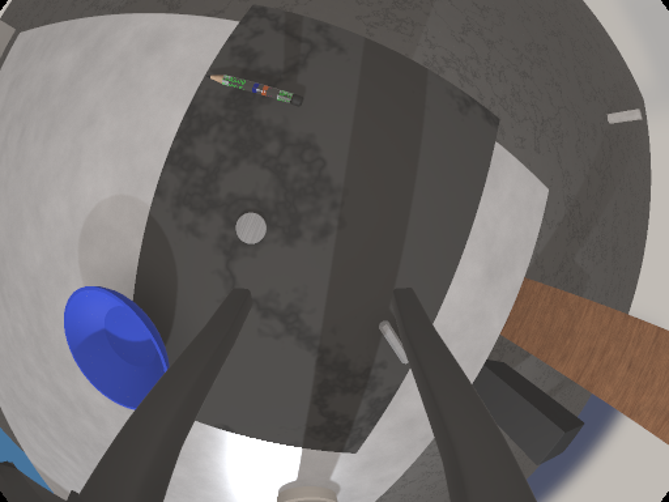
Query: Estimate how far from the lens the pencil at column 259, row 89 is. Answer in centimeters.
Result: 16.2 centimeters
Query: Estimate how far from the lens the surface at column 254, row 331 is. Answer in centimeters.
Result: 19.9 centimeters
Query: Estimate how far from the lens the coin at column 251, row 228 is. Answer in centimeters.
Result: 18.4 centimeters
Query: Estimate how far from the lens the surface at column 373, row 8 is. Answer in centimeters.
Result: 81.7 centimeters
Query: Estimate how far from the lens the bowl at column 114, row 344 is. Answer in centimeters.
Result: 17.4 centimeters
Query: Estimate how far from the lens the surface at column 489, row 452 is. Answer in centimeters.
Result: 3.8 centimeters
